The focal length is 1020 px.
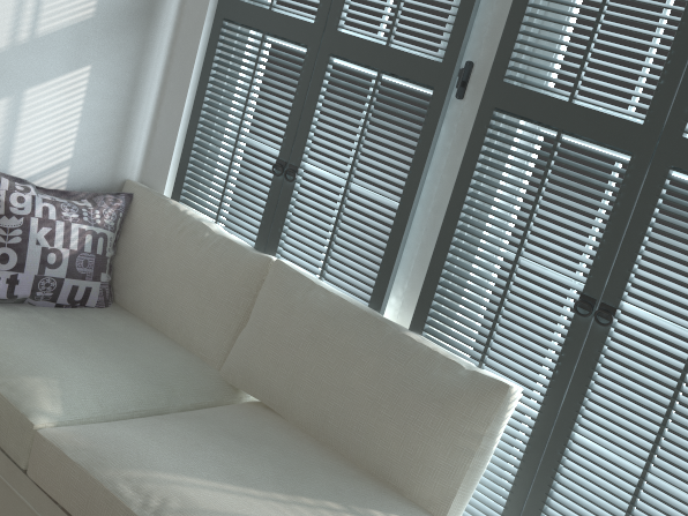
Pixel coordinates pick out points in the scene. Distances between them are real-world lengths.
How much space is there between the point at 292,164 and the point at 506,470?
977 mm

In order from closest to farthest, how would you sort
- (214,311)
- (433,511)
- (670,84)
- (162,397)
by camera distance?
(670,84) → (433,511) → (162,397) → (214,311)

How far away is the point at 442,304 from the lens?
2.42 m

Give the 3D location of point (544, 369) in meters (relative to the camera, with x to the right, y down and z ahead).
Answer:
(0.44, 0.24, 2.26)

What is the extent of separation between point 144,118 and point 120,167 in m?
0.17

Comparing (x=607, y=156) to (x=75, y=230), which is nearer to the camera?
(x=607, y=156)

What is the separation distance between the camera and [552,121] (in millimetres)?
2232

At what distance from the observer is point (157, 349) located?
272 centimetres

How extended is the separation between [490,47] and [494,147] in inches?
9.7

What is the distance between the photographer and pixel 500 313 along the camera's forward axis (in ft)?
7.60

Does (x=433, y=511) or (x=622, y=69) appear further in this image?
(x=433, y=511)

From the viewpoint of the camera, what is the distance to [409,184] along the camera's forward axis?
8.14 feet

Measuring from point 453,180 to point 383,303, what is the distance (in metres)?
0.34

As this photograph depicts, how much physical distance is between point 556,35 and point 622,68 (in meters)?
0.22

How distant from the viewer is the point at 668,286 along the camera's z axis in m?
2.07

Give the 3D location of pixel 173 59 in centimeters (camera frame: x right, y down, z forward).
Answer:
(-52, -60, 309)

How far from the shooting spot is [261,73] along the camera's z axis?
2972 millimetres

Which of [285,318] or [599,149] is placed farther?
[285,318]

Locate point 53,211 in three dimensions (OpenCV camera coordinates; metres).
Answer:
(-0.81, -0.13, 2.80)

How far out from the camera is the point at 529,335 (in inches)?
89.6

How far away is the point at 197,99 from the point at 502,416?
52.4 inches

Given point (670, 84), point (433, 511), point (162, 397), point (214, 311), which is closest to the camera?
point (670, 84)

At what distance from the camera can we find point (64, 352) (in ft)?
8.30
